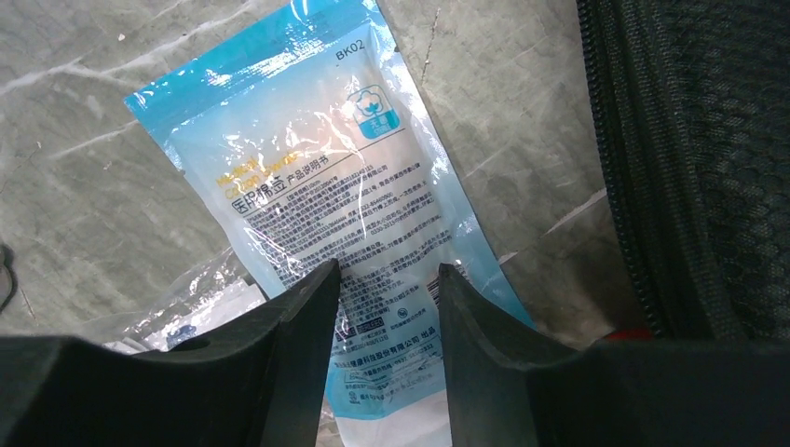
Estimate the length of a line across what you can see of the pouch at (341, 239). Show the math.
Real span: about 8.8 cm
Opposite edges: (261, 287), (455, 173)
Span in pixels = sqrt((455 - 261)^2 + (287 - 173)^2) = 225 px
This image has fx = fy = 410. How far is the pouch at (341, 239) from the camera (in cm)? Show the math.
Depth = focal length * real span / span in pixels = 410 * 8.8 / 225 = 16.0 cm
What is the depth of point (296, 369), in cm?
7.2
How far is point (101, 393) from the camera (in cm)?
3.1
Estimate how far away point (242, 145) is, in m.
0.15
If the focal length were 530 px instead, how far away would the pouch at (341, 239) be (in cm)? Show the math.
Depth = focal length * real span / span in pixels = 530 * 8.8 / 225 = 20.7 cm
